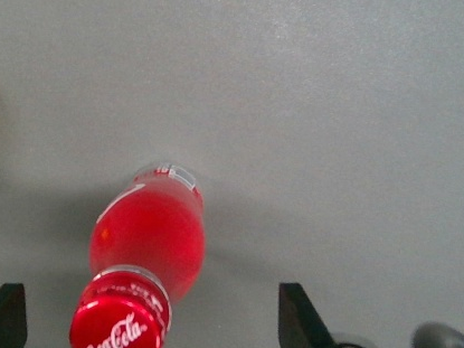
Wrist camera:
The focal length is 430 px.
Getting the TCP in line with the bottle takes 0.0 centimeters to the right and 2.0 centimeters up.
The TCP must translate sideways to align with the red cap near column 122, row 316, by 0.3 centimeters to the left.
